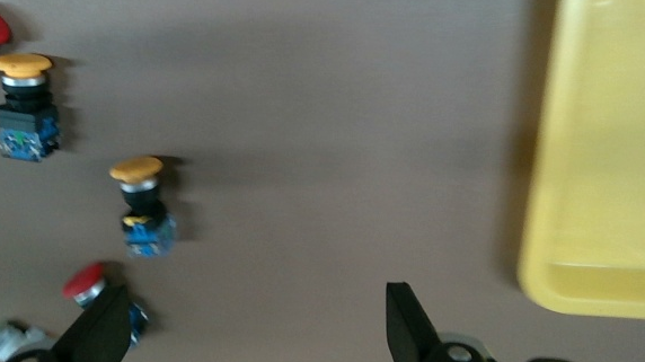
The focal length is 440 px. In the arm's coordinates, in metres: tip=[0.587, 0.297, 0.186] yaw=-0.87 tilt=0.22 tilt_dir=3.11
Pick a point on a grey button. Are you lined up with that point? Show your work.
Grey button: pixel (10, 340)
Going straight down, the gripper lands at: (305, 143)
Error right in the picture ≈ -0.292 m
Error up in the picture ≈ -0.209 m
Picture right, in the arm's axes = (cos(yaw), sin(yaw)) = (cos(-0.87), sin(-0.87)) = (0.645, -0.764)
Picture up, in the arm's axes = (-sin(yaw), cos(yaw)) = (0.764, 0.645)
Move = error right × picture right + error up × picture up = -0.292 × (0.645, -0.764) + (-0.209) × (0.764, 0.645) = (-0.348, 0.088) m
Target = tip + move = (0.587, 0.297) + (-0.348, 0.088) = (0.239, 0.385) m
Length of the move = √((-0.348)² + 0.088²) = 0.359 m
Lined up (within 0.02 m)? 0.359 ≥ 0.02, so no
